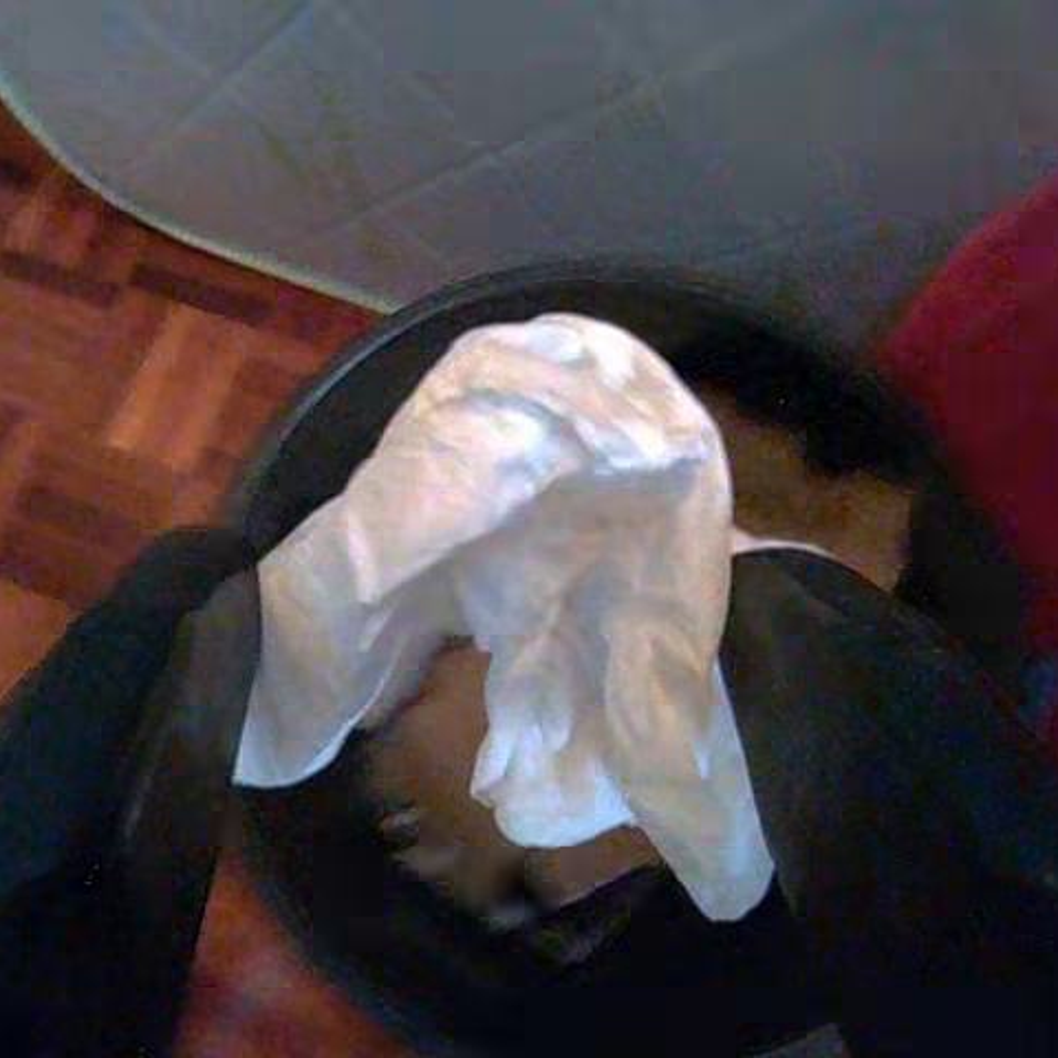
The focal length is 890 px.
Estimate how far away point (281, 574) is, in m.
0.096
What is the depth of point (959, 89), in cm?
30.5
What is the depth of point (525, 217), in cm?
47.8
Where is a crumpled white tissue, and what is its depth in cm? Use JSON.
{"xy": [521, 554], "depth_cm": 9.8}
